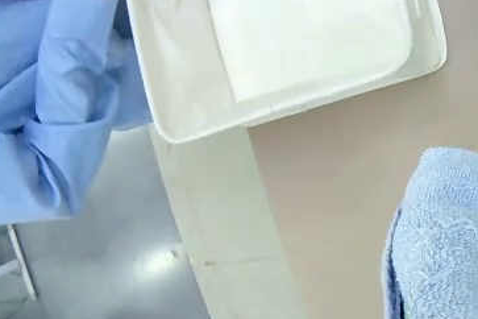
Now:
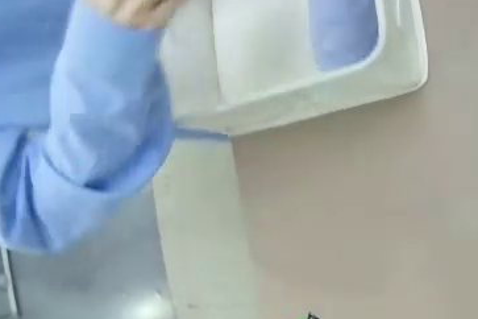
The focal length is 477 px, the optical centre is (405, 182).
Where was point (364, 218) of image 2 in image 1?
[392, 199]
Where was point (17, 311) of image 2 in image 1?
[35, 293]
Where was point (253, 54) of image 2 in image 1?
[259, 41]
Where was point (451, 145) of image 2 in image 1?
[474, 124]
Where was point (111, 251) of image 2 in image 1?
[120, 218]
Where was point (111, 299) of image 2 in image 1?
[127, 266]
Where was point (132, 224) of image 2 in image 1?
[138, 190]
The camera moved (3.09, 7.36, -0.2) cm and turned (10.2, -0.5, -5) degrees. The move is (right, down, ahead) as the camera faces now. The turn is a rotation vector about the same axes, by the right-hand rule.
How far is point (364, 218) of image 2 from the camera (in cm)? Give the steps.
Match in image 1: (392, 199)
Lens distortion: small
Corrected for the turn = (392, 199) rotated by (-10.2, 0.5, 5) degrees = (391, 284)
Shift in y = 284 − 218 = 66 px
Pixels from centre = 284 − 182 = 102 px
Depth = (focal length × move down − pixels from centre × move ahead) ÷ shift = (477 × 7.36 − 102 × (-0.2)) ÷ 66 = (3510.72 − (-20.4)) ÷ 66 = 3531.12 ÷ 66 = 53.5 cm
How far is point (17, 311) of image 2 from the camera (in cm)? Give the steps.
Match in image 1: (35, 293)
Lens distortion: too large to triangulate
Depth ≈ 217.6 cm
